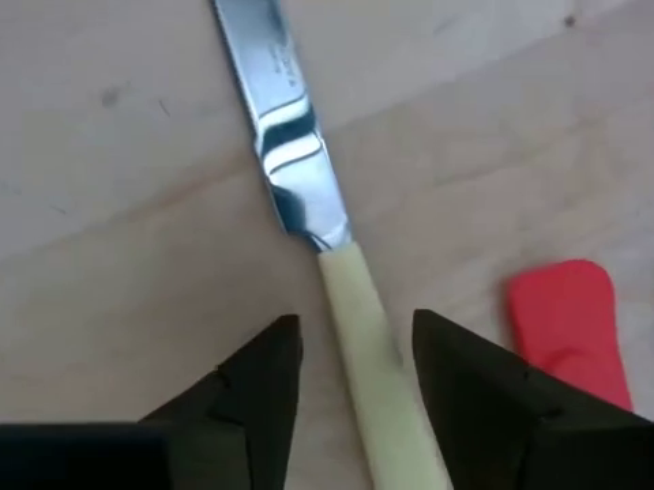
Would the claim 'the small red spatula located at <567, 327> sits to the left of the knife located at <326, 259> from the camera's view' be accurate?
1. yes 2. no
2.
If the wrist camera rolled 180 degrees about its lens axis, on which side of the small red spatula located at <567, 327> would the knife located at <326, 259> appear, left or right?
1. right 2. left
1.
